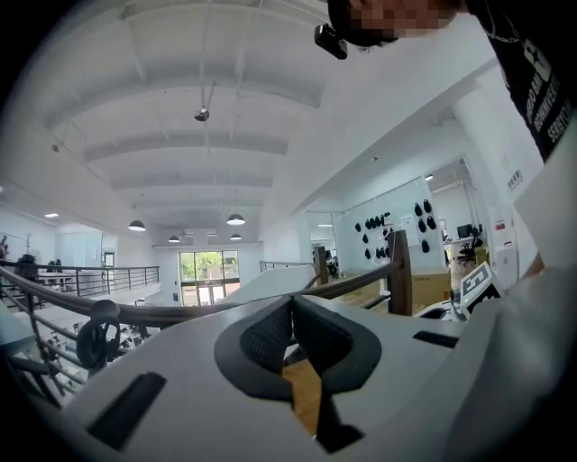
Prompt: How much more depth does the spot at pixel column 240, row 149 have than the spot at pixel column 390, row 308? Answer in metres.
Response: about 1.84 metres

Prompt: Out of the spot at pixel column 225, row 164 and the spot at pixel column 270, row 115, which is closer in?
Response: the spot at pixel column 270, row 115

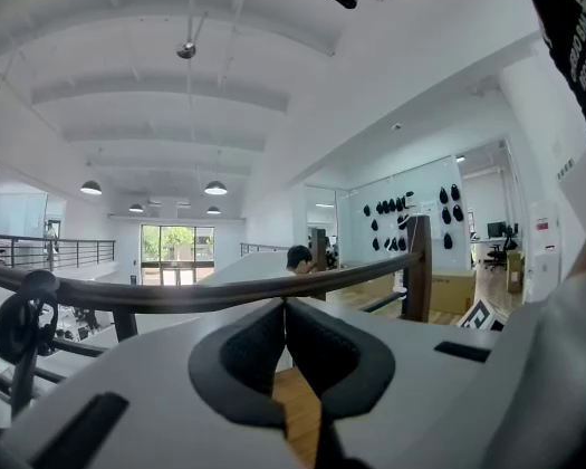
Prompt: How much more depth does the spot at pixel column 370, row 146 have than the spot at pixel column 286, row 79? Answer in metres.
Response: about 1.08 metres

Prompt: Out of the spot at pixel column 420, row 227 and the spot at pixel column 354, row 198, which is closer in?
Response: the spot at pixel column 420, row 227

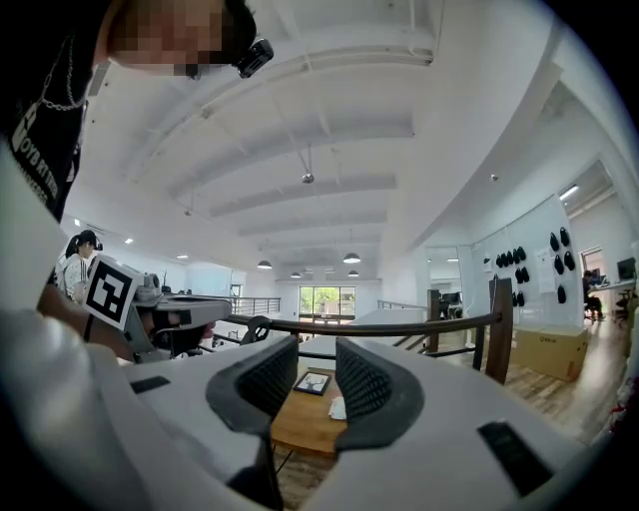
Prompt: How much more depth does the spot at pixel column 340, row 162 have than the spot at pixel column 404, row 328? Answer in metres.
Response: about 1.82 metres

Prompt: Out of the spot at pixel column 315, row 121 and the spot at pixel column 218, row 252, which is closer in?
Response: the spot at pixel column 315, row 121

